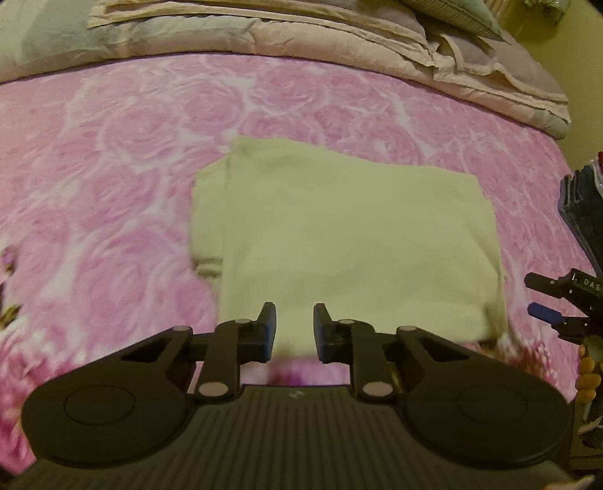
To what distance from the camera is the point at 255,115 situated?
1.291 ft

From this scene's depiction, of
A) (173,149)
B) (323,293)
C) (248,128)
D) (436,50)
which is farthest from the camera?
(436,50)

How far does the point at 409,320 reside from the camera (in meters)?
0.28

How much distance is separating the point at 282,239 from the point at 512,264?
0.38m

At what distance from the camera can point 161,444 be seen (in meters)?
0.04

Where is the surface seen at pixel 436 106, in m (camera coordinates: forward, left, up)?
(0.520, -0.310, 0.299)

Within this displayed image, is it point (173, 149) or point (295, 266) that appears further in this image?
point (173, 149)

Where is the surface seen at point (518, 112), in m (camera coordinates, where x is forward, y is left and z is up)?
(0.583, -0.663, 0.385)

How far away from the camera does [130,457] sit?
3.4 centimetres

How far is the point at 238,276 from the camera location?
0.877 feet

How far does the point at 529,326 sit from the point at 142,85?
0.76 m

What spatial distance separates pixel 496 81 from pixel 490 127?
13.8 cm

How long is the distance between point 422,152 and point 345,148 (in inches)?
5.79

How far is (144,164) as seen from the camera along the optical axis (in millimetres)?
318

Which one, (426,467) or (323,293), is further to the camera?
(323,293)

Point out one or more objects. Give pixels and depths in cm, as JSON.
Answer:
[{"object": "pink bed", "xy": [112, 158], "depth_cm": 31.3}, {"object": "folded green cloth", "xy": [350, 241], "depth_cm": 30.7}]

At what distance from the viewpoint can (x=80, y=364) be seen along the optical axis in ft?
0.66

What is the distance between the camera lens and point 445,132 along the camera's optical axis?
1.583 ft
